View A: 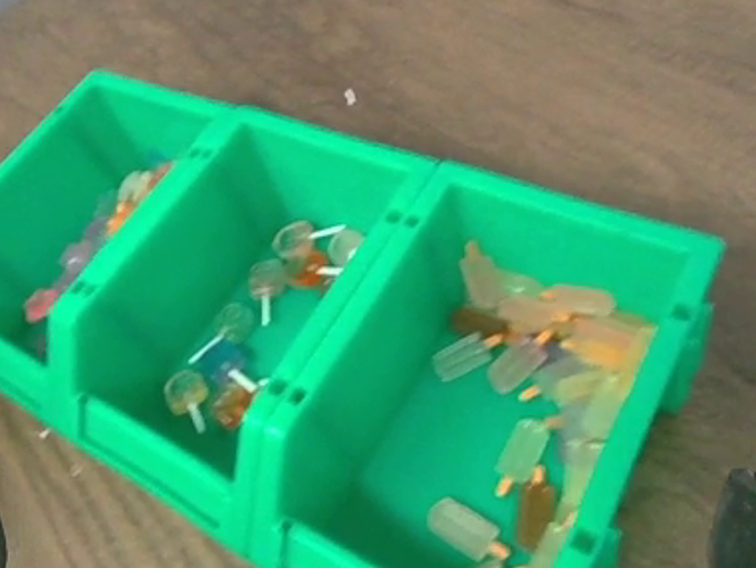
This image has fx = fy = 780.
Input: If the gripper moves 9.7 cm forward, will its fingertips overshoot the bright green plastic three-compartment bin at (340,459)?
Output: no
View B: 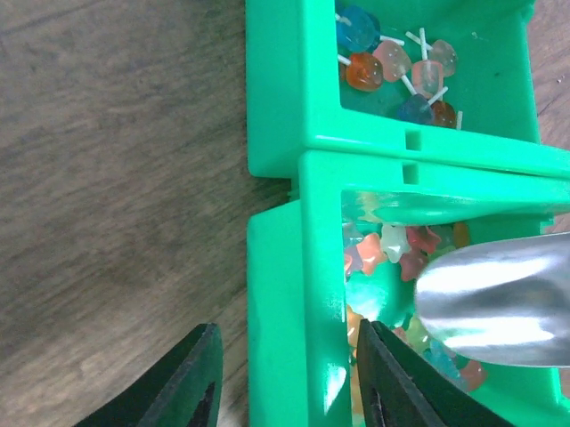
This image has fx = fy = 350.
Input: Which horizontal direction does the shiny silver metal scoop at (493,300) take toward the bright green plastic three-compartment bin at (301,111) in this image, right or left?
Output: left
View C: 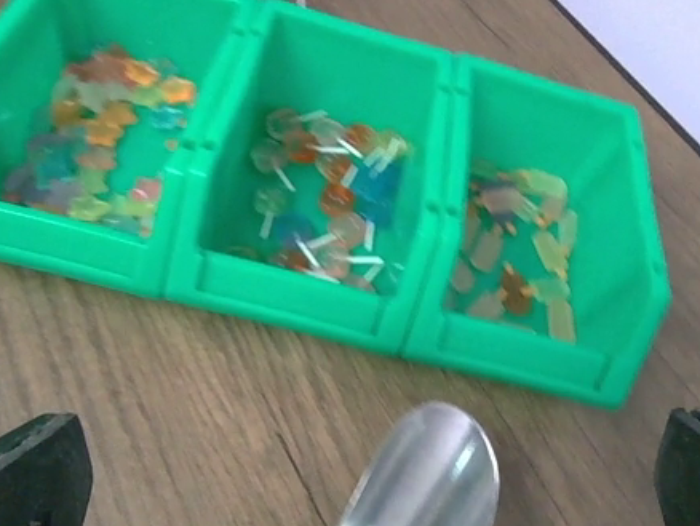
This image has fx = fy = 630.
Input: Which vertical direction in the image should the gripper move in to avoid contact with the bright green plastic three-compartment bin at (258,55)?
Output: down
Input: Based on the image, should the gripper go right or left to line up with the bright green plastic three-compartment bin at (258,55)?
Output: left
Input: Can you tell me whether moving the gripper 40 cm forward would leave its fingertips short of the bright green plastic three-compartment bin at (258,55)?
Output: no
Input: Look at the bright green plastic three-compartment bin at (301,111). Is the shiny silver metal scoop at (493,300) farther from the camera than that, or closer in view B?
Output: farther
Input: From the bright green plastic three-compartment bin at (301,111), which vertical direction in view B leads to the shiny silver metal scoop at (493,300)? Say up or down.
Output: down
